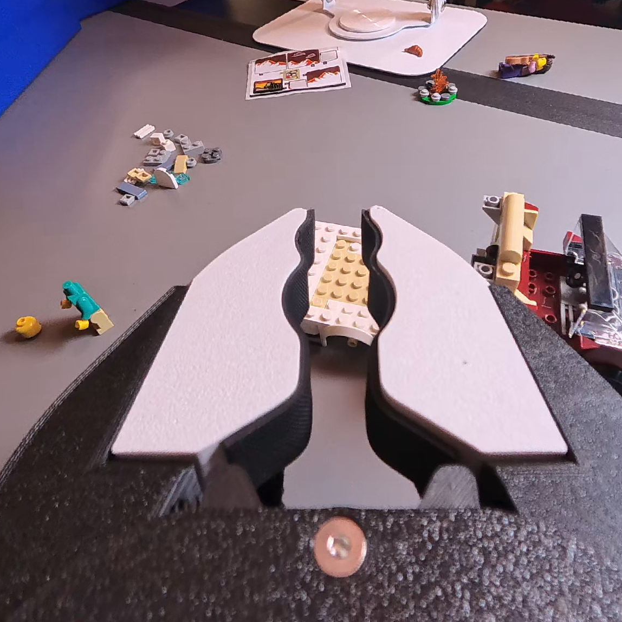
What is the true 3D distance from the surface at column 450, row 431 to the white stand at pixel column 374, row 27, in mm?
472 mm
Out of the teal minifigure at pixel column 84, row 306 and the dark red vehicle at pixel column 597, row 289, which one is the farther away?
the teal minifigure
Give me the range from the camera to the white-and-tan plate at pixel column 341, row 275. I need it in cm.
22.4 cm
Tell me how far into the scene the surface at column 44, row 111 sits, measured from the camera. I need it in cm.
40.9 cm
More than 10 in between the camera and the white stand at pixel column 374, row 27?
yes
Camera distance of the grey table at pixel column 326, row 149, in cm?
32.1 cm
